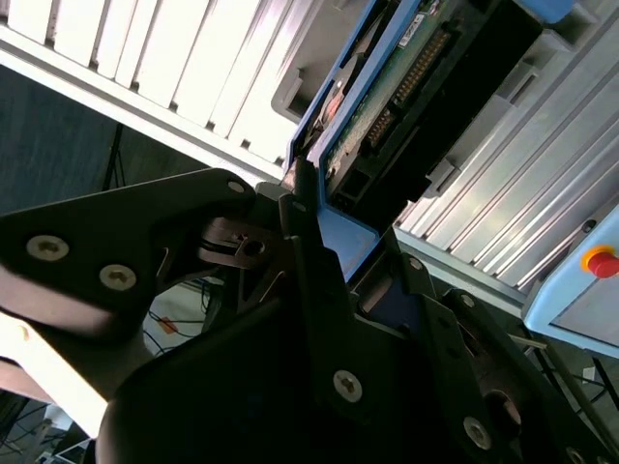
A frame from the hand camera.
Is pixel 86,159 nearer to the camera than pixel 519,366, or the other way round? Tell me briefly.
Pixel 519,366.

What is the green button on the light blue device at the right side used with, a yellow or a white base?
The button is actually red, and it sits on a yellow base.

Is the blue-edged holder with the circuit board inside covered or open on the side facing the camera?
It is open, leaving the circuit board inside exposed.

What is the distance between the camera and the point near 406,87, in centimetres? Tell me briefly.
About 11.9 cm.

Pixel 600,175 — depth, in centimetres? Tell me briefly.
About 42.2 cm.

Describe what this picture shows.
A black robotic gripper reaches toward a blue-framed holder containing electronic parts, on a ridged metallic surface with a light-coloured control device off to the right.

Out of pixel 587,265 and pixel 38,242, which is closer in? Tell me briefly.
Pixel 38,242.

